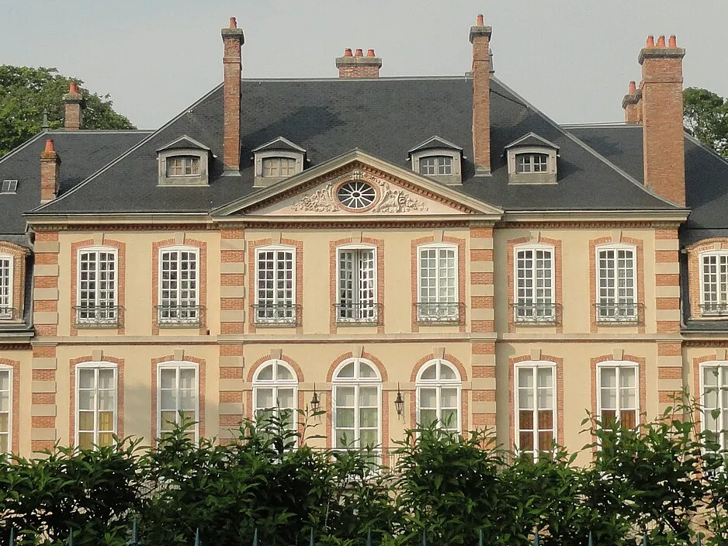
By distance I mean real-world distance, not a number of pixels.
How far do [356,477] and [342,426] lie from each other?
28890 mm

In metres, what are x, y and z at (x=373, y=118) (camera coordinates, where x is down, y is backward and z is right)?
(-4.01, -40.94, 0.25)

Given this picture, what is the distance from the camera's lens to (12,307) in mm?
40384

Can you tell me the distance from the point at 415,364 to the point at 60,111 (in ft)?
57.3

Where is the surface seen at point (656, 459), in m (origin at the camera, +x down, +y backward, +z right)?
(1.11, -9.60, 1.75)

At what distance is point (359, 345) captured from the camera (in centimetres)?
3881

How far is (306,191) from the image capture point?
3893cm

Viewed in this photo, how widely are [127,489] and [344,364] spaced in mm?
29206

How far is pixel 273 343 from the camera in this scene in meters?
38.9

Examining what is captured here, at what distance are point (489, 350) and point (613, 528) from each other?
1161 inches

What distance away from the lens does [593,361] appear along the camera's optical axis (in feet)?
128

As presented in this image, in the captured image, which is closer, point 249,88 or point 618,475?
point 618,475

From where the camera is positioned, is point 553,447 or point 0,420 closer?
point 553,447

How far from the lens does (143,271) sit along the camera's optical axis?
39.2 meters

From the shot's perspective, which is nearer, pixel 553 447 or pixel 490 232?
pixel 553 447

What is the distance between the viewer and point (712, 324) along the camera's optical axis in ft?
129

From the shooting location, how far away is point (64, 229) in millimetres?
39231

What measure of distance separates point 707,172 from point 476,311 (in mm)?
7441

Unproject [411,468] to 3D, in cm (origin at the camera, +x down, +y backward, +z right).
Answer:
(116, -952, 28)

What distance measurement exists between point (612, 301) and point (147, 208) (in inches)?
459

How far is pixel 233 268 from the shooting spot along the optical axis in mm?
38922
